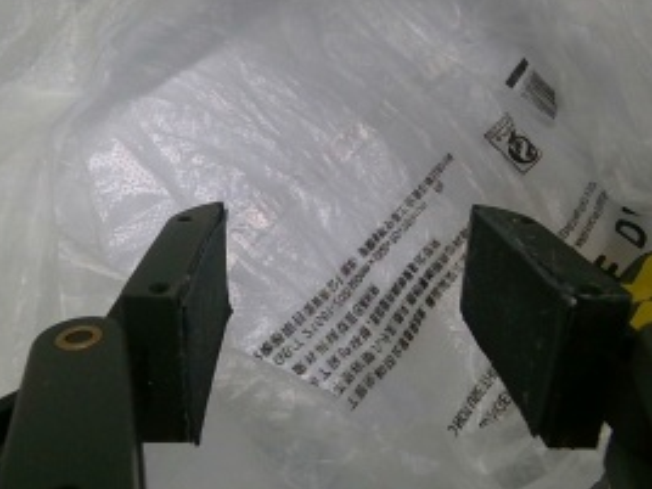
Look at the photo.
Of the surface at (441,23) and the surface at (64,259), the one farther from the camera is the surface at (441,23).
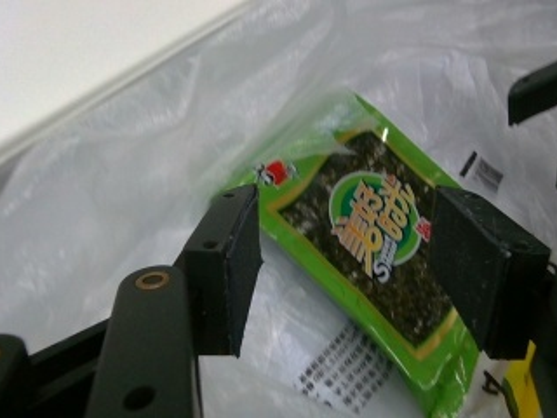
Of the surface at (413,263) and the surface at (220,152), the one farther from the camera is the surface at (220,152).
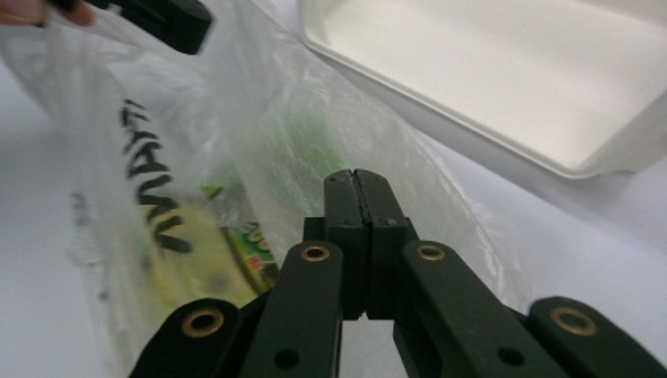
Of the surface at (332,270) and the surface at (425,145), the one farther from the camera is the surface at (425,145).
